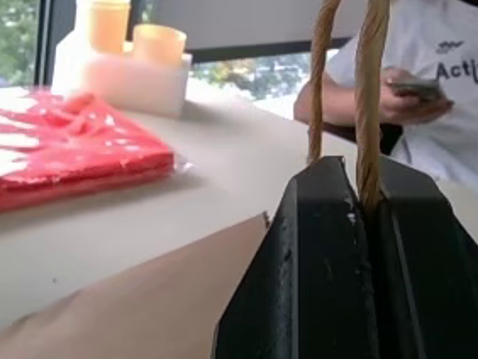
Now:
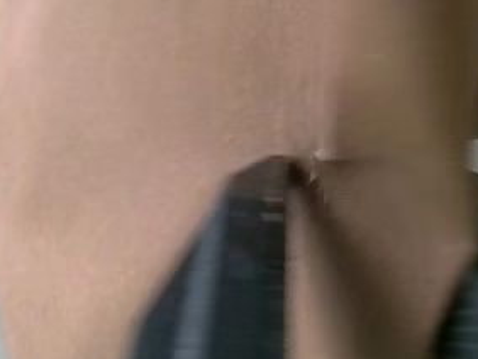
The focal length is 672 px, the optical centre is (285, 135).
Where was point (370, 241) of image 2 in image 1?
out of view
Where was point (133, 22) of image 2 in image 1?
out of view
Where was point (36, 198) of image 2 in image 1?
out of view
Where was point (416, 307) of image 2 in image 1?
out of view
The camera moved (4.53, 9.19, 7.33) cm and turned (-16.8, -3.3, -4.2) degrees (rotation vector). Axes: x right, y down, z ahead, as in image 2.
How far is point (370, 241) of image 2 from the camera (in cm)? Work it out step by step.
Same point in image 1: out of view, so can't triangulate
Depth: about 8.2 cm
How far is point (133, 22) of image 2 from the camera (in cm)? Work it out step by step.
Same point in image 1: out of view, so can't triangulate
Depth: about 12.7 cm
